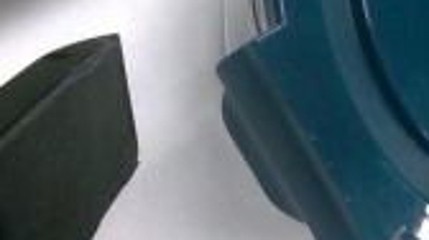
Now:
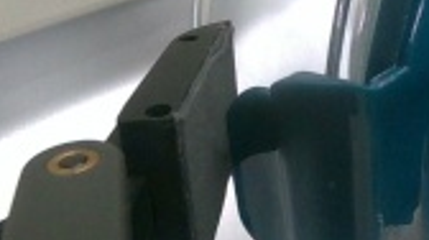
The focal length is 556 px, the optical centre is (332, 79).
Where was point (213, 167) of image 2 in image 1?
on the gripper
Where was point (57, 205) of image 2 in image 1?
on the gripper
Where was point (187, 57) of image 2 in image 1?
on the gripper
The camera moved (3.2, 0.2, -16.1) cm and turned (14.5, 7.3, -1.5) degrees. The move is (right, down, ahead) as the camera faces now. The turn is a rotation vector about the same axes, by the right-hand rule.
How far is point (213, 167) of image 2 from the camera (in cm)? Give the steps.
Match in image 1: it moves with the camera, so can't triangulate
Depth by eye ≈ 8.7 cm
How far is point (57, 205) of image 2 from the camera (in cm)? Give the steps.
Match in image 1: it moves with the camera, so can't triangulate
Depth by eye ≈ 6.3 cm
